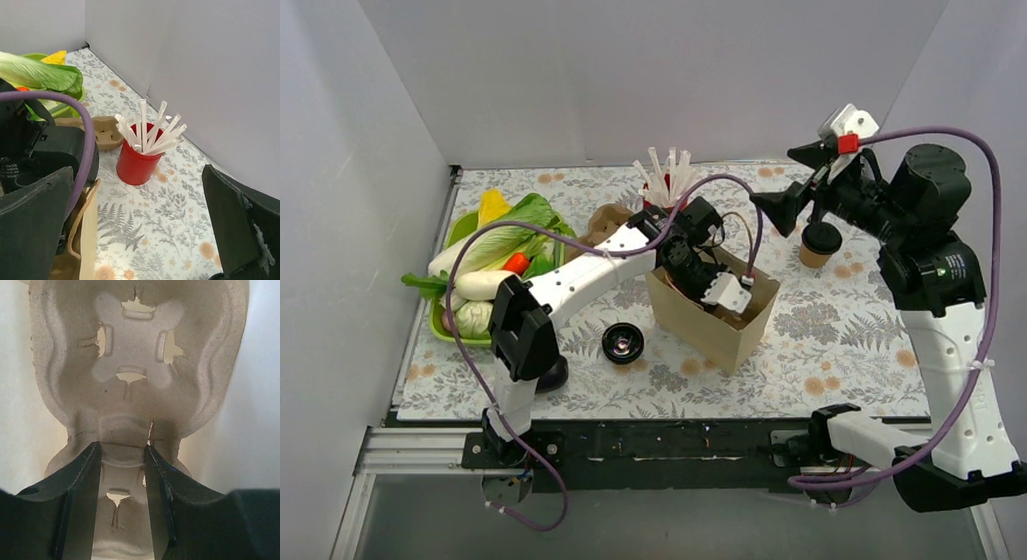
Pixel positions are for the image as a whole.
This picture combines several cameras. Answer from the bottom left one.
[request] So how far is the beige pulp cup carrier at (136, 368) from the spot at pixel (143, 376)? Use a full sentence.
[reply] The distance of the beige pulp cup carrier at (136, 368) from the spot at pixel (143, 376) is about 0.3 in.
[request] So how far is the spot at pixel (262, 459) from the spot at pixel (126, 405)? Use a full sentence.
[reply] The distance of the spot at pixel (262, 459) from the spot at pixel (126, 405) is about 9.8 in.
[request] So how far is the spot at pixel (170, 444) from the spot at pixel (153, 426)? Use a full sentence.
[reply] The distance of the spot at pixel (170, 444) from the spot at pixel (153, 426) is about 0.6 in.
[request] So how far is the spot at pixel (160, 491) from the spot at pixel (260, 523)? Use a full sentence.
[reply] The distance of the spot at pixel (160, 491) from the spot at pixel (260, 523) is about 2.2 in.
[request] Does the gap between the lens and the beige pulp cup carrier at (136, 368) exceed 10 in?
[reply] No.
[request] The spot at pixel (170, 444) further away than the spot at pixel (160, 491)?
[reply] Yes.
